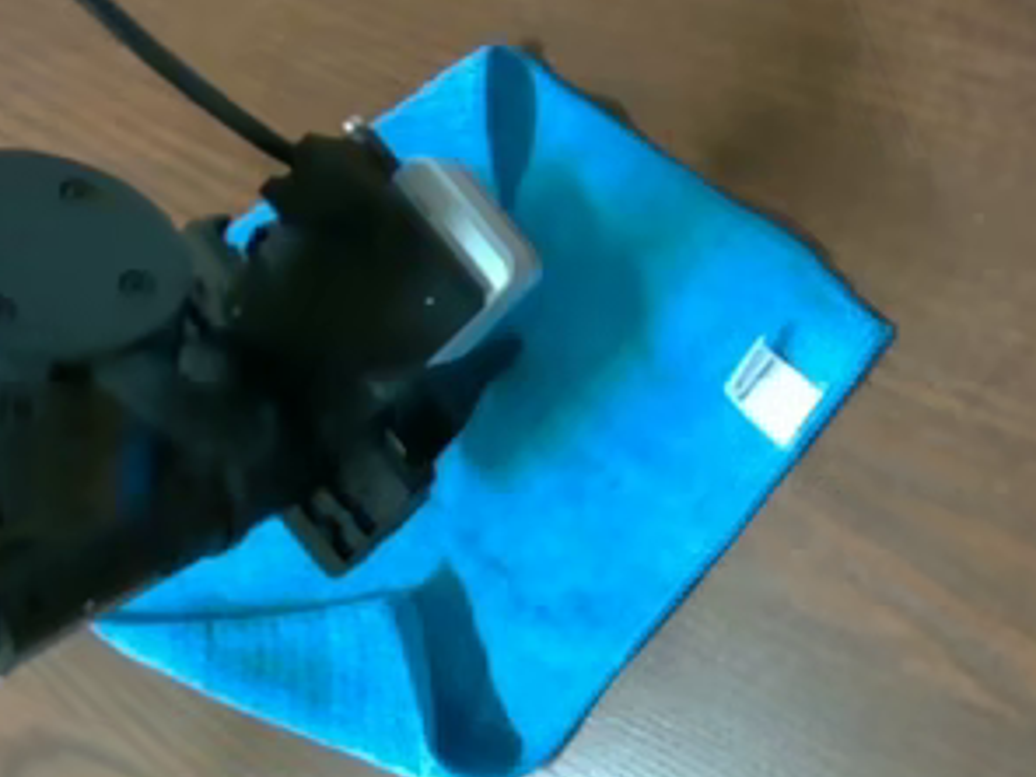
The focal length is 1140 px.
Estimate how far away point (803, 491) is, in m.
0.372
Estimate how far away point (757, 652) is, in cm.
37.6
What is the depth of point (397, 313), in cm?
29.3
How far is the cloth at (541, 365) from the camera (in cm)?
41.0
